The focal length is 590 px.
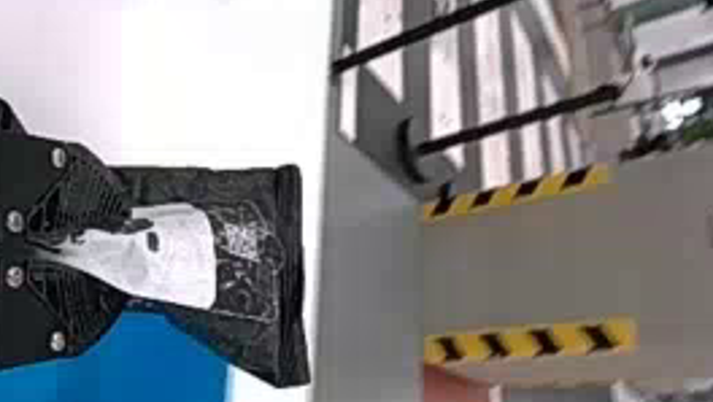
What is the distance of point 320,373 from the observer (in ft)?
5.886

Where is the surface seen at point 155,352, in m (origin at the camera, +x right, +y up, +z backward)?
(-0.120, -0.090, -0.334)

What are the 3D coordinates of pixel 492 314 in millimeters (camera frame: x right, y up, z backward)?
(530, -448, -2322)

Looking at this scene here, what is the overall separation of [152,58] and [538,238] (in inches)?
83.51

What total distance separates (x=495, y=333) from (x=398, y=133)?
98.5cm

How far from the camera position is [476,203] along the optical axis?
258.2 cm

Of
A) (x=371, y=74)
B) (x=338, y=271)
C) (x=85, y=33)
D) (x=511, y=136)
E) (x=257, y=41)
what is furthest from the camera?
(x=511, y=136)

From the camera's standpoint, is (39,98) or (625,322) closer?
(39,98)

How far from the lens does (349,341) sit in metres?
1.979

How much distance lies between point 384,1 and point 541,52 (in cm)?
370.3

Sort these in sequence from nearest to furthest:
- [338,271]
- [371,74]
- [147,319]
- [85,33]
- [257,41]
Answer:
1. [147,319]
2. [85,33]
3. [257,41]
4. [338,271]
5. [371,74]

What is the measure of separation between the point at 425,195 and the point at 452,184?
1.335 feet

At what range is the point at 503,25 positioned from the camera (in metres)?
4.942

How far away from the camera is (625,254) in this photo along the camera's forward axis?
216.3 cm

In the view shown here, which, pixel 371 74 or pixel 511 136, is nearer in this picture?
pixel 371 74

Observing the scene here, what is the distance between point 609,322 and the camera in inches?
82.17

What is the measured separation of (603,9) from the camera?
904.2 centimetres

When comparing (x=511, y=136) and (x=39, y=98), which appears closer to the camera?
(x=39, y=98)

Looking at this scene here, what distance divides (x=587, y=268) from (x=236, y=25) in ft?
6.446

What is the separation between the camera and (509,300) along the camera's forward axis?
231.2 centimetres

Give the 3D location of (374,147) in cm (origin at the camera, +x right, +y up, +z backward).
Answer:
(6.6, 22.0, -246.3)

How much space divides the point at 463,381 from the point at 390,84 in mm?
1429

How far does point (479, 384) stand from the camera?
292.0cm
